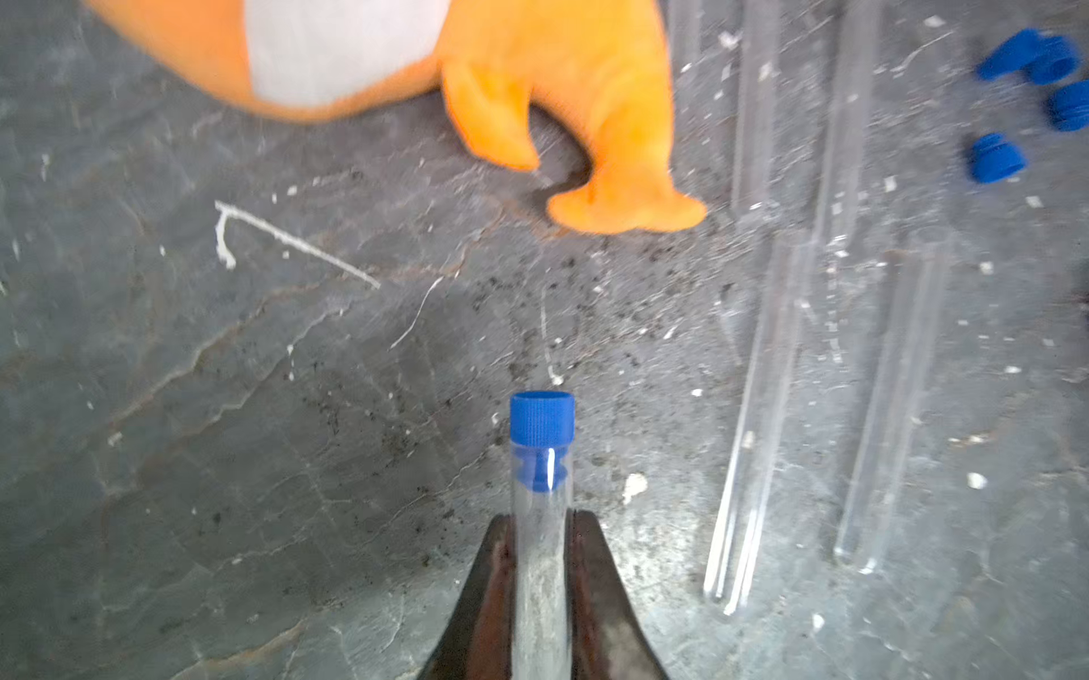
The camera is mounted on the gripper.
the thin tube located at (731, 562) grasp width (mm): 20
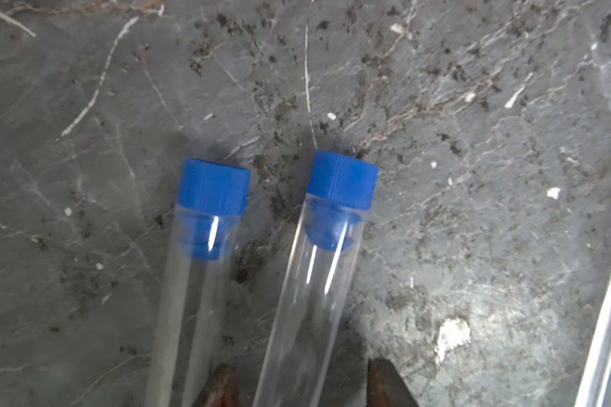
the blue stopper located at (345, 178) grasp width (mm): 11
